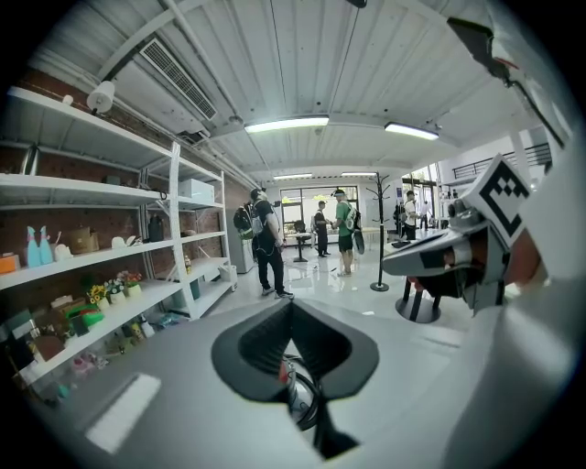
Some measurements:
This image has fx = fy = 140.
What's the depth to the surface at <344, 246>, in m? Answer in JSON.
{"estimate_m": 2.38}
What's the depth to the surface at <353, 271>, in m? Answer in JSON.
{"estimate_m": 2.67}
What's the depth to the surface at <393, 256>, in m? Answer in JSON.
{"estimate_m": 0.14}
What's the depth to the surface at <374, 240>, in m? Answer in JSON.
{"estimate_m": 5.32}
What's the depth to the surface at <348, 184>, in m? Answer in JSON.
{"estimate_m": 4.78}
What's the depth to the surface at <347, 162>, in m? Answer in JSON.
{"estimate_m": 3.66}
